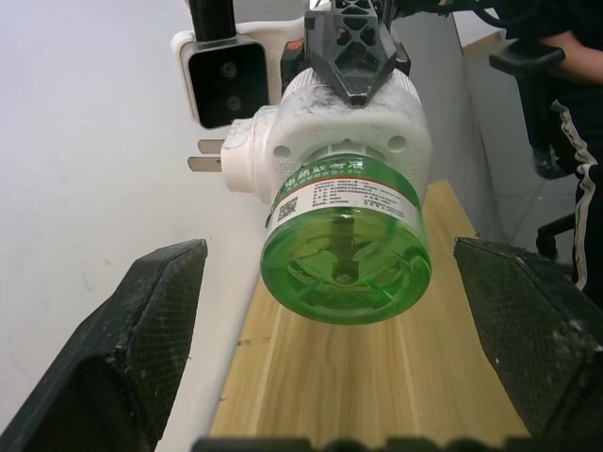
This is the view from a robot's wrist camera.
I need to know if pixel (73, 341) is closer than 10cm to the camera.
Yes
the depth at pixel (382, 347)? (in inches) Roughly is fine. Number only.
13
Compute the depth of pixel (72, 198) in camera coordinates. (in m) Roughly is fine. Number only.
0.31
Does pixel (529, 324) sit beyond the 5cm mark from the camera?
Yes
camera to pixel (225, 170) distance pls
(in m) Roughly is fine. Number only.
0.13
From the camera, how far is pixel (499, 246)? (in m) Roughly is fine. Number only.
0.09
